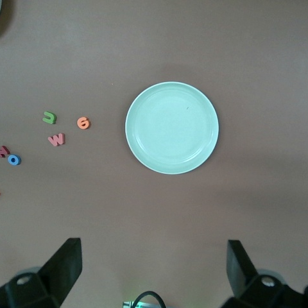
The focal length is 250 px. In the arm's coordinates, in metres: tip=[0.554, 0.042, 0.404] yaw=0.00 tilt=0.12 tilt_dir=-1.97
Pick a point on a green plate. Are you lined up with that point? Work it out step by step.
Green plate: at (171, 127)
Going straight down, the gripper lands at: (174, 140)
Error right in the image ~ -0.007 m
Error up in the image ~ 0.030 m
Image right, in the arm's axes = (cos(yaw), sin(yaw)) = (cos(0.00), sin(0.00)) = (1.000, 0.000)
Image up, in the arm's axes = (-sin(yaw), cos(yaw)) = (0.000, 1.000)
Move = error right * image right + error up * image up = -0.007 * (1.000, 0.000) + 0.030 * (0.000, 1.000) = (-0.007, 0.030) m
Goal = tip + move = (0.554, 0.042) + (-0.007, 0.030) = (0.547, 0.072) m
Distance to move = sqrt((-0.007)**2 + 0.030**2) = 0.031 m
Lined up (within 0.02 m)? 0.031 >= 0.02, so no
